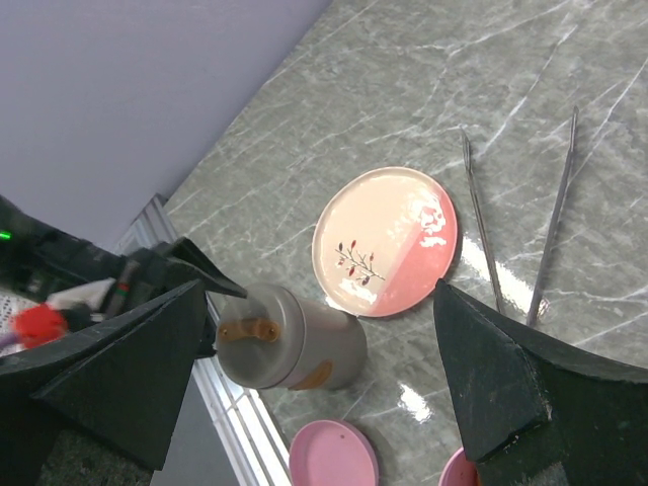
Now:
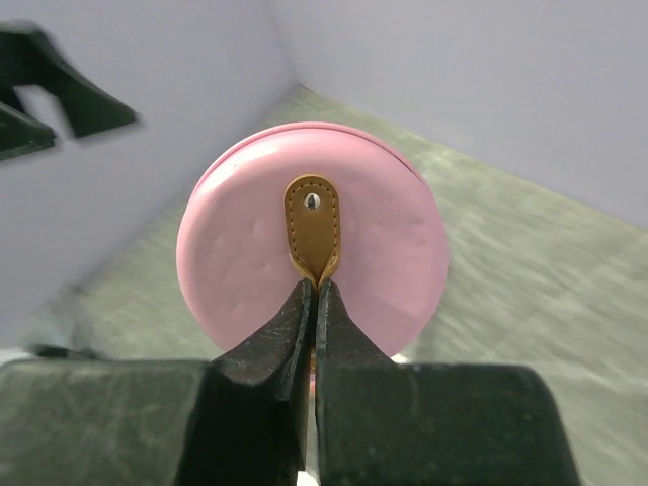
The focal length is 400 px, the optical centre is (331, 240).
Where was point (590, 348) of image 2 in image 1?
out of view
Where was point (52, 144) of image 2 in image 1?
moved
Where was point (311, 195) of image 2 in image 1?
moved
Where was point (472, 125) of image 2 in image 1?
out of view
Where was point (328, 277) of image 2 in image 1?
moved
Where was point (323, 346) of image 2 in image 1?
on the gripper
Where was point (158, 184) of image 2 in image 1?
[221, 79]
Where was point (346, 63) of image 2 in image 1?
out of view
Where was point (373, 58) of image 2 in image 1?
out of view
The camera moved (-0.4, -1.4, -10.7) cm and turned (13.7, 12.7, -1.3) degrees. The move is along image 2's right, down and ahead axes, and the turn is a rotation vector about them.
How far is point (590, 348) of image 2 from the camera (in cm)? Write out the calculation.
Same point in image 1: out of view, so can't triangulate
Depth ≈ 49.6 cm
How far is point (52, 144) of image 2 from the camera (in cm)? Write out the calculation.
Same point in image 1: it moved, so can't triangulate
Depth ≈ 26.5 cm
